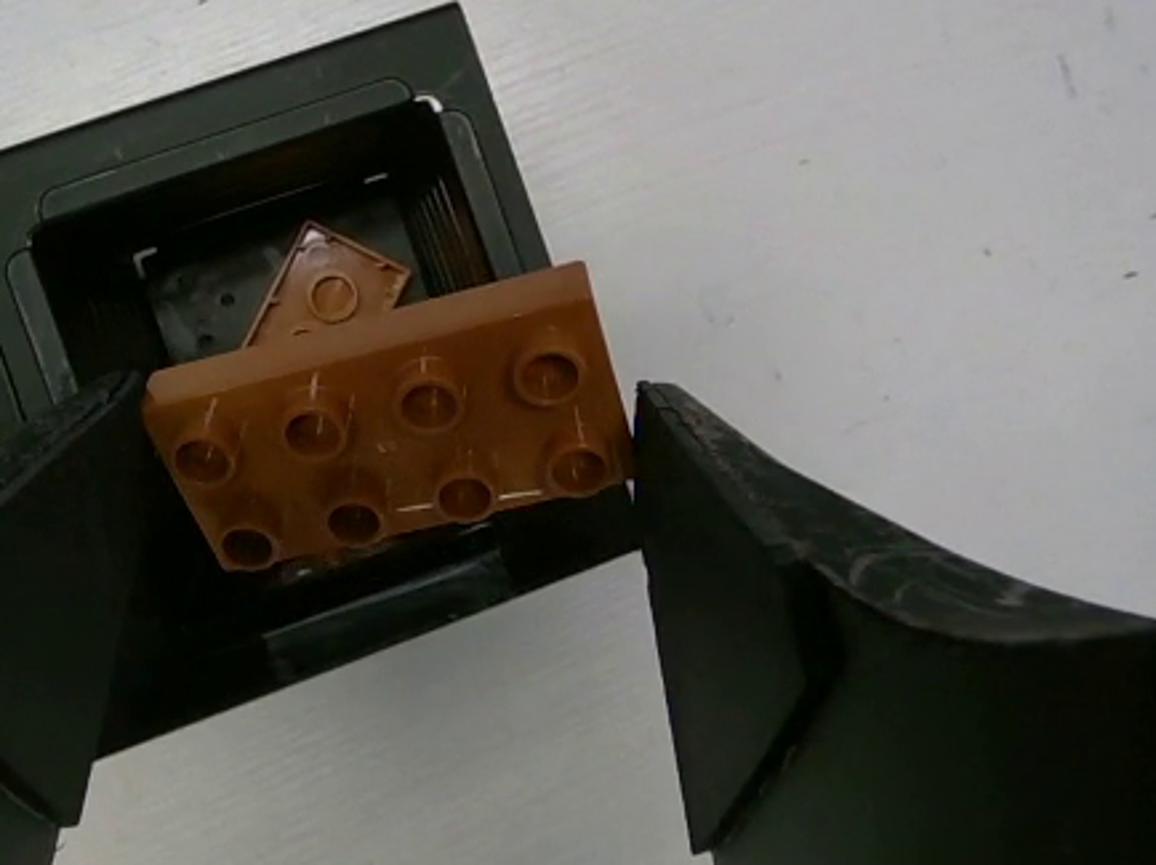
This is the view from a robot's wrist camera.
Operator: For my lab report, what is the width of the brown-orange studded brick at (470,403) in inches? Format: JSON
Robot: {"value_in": 1.2}
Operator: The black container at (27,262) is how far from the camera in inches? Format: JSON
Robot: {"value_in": 7.1}
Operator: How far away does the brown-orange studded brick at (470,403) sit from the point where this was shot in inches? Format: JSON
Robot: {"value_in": 5.5}
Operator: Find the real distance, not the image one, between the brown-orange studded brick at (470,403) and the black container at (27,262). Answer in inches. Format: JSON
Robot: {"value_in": 3.4}
